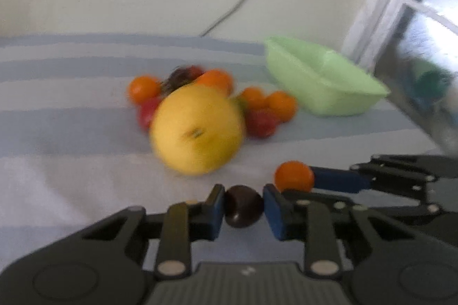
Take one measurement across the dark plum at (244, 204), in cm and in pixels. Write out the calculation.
Real span: about 2.4 cm
Edges: (244, 185), (244, 228)
Span in pixels = 228 - 185 = 43 px
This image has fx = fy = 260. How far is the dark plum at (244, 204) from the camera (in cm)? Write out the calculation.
Distance from the camera = focal length * real span / span in pixels = 260 * 2.4 / 43 = 14.5 cm
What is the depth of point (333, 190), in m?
0.20
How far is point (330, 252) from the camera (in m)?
0.07
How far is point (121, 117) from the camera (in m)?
0.23
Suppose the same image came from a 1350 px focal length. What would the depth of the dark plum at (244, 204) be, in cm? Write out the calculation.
Distance from the camera = focal length * real span / span in pixels = 1350 * 2.4 / 43 = 75.3 cm
